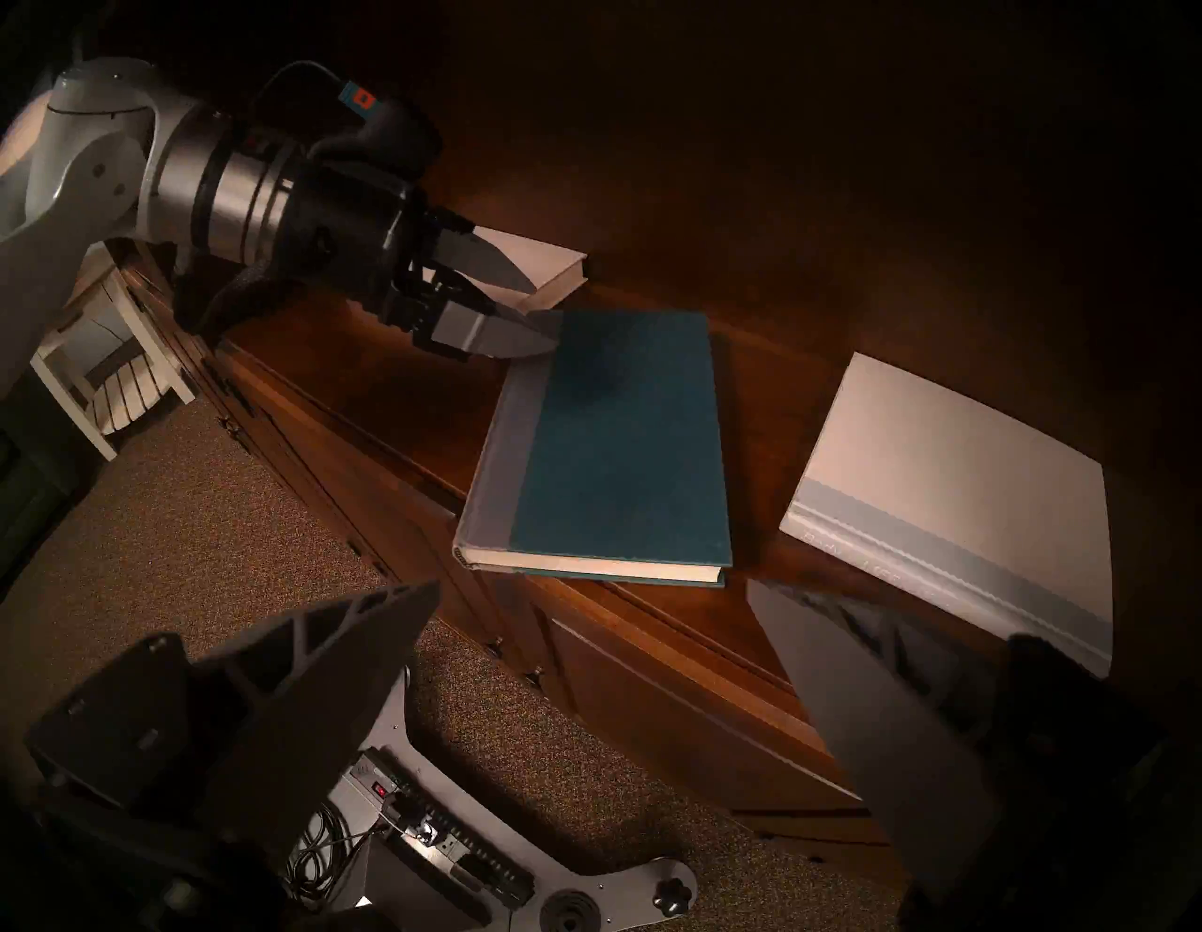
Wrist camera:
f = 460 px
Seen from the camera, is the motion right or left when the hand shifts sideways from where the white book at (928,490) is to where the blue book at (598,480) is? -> left
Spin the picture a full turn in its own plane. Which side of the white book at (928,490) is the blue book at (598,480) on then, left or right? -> left
